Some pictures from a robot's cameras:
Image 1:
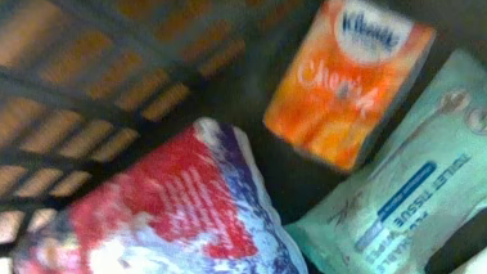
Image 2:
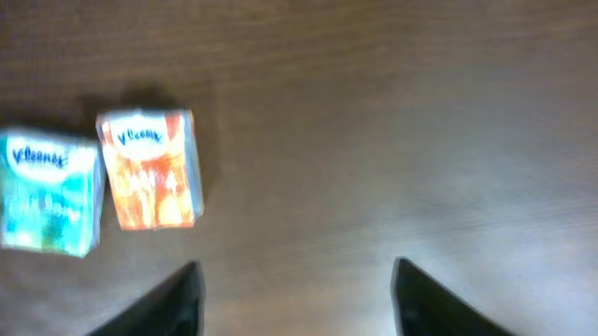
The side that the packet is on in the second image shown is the left.
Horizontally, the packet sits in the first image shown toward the right.
